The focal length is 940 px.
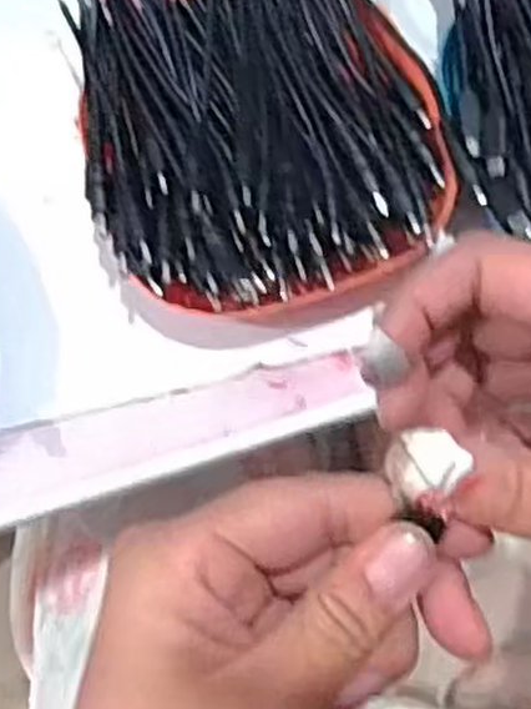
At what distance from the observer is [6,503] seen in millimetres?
363

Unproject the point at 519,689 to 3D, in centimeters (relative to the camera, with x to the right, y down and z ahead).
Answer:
(11.7, 15.3, 44.2)

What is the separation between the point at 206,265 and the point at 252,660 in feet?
0.517

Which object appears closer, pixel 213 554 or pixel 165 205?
pixel 213 554

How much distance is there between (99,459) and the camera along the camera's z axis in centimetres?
36.5

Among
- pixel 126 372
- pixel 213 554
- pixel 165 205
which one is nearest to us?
pixel 213 554

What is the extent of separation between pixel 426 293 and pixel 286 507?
6.5cm

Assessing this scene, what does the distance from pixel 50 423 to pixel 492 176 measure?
0.195m

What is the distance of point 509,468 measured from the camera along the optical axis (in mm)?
220

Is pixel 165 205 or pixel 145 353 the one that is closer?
pixel 165 205

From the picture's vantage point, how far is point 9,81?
0.414 m

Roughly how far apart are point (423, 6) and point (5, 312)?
0.226m

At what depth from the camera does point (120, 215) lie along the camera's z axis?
342 mm

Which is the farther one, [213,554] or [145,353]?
[145,353]

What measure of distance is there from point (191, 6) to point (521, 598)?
30.2 cm

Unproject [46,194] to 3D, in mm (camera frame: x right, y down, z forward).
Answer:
(-93, -68, 394)

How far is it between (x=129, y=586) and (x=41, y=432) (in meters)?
0.163

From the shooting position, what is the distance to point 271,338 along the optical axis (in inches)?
14.63

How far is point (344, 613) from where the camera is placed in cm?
22.3

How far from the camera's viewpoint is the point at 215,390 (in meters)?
0.370

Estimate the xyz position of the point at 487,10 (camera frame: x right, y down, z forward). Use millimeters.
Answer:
(89, -137, 366)

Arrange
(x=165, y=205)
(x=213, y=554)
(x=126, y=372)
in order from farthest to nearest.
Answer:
1. (x=126, y=372)
2. (x=165, y=205)
3. (x=213, y=554)

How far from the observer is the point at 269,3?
1.202 ft
